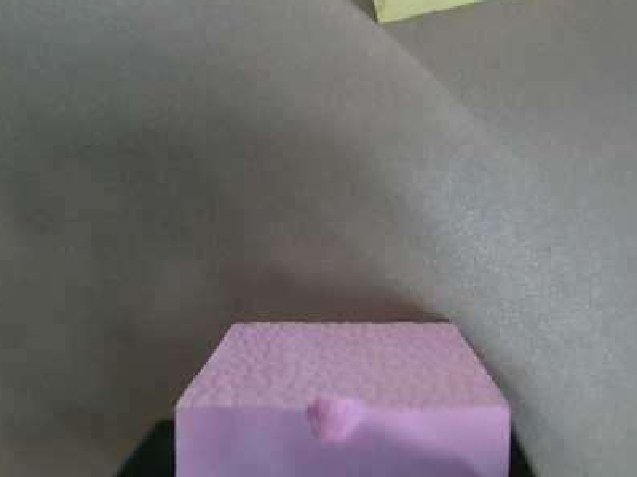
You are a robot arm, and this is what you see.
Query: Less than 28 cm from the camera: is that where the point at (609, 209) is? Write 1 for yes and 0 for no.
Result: 1
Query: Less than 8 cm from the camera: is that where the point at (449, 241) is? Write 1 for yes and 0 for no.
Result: 0
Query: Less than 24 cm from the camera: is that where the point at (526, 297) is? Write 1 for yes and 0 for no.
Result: 1
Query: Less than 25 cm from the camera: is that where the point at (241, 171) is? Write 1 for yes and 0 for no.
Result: 1
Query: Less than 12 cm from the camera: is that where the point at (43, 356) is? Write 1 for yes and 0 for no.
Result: 0
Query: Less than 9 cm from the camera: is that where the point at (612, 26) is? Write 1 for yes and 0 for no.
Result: 0
